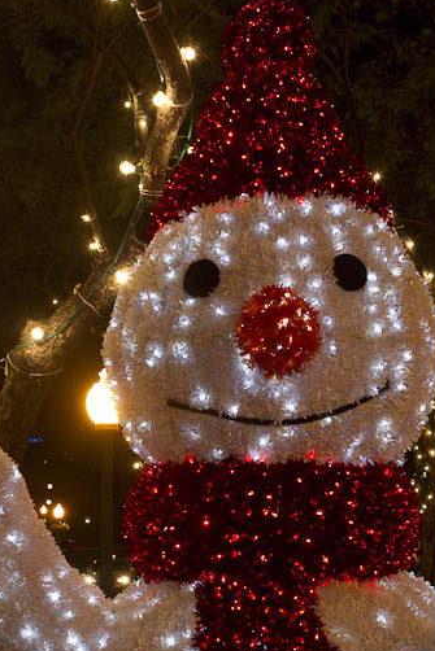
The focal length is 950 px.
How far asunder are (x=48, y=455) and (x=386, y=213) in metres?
38.4

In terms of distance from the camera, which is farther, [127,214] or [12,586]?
[127,214]

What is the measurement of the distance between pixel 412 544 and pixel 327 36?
296 inches

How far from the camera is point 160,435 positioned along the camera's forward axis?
2623mm

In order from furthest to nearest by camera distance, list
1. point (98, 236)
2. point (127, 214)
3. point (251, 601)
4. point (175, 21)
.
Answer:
point (127, 214) → point (175, 21) → point (98, 236) → point (251, 601)

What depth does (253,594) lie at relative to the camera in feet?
7.75

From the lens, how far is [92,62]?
7.58 metres

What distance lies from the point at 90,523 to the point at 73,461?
31926 millimetres

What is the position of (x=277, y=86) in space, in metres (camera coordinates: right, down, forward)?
(0.18, -0.70, 2.82)

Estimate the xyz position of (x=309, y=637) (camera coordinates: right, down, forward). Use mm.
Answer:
(229, 775, 2313)

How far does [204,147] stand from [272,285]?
547mm

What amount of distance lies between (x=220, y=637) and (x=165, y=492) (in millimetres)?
409

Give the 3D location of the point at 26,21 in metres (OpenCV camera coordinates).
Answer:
(-1.82, -2.89, 9.18)

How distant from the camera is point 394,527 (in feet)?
8.12

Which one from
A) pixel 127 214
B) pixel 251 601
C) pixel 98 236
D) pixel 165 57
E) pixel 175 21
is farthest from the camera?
pixel 127 214

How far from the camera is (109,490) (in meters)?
7.84

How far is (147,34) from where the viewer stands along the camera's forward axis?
5.11m

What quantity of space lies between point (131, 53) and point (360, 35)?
236 centimetres

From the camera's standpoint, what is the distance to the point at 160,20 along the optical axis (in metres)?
5.03

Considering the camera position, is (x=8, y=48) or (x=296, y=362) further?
(x=8, y=48)

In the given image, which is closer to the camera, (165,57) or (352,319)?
(352,319)

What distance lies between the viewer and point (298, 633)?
2307 millimetres

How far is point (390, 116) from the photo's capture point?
9903mm
